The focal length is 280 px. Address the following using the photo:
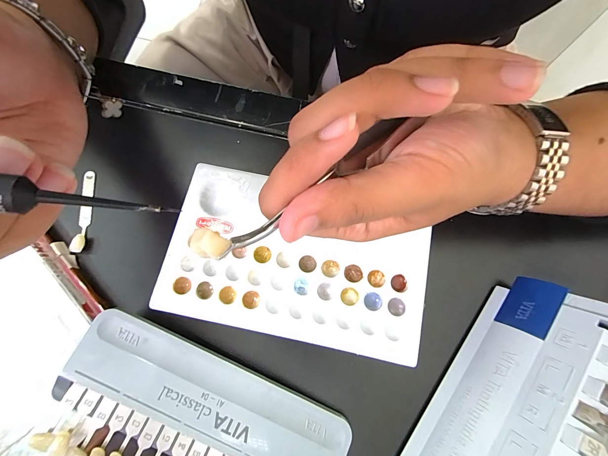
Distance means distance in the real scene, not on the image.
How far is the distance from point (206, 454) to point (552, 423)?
159 mm

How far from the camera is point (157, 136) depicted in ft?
0.827

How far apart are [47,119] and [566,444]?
0.250 metres

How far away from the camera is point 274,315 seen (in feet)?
0.520

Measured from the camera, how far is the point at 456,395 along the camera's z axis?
5.78 inches

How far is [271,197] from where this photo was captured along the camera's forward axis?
0.097 meters

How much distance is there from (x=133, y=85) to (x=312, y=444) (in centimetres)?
26.0

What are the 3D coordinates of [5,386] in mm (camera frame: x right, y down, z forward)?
(-154, 82, 145)

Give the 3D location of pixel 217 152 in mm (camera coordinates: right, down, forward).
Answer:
(-84, -73, 271)

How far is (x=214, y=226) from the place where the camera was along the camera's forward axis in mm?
171

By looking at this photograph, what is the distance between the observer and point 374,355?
0.501ft

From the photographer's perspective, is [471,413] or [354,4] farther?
[354,4]

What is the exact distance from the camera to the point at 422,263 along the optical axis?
0.166 metres

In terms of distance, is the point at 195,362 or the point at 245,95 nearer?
the point at 195,362

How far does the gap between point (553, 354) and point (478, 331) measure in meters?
0.033

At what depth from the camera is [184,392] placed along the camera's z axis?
143 mm

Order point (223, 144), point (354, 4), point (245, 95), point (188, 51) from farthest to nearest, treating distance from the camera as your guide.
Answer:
point (188, 51) → point (223, 144) → point (245, 95) → point (354, 4)

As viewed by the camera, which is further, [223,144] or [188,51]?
[188,51]

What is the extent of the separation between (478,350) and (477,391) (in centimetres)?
2.1

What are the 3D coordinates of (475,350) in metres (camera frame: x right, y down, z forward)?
(0.095, 0.068, 0.155)

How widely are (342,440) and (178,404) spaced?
0.086m

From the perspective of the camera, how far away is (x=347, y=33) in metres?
0.216

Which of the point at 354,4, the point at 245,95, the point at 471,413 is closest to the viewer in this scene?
the point at 471,413
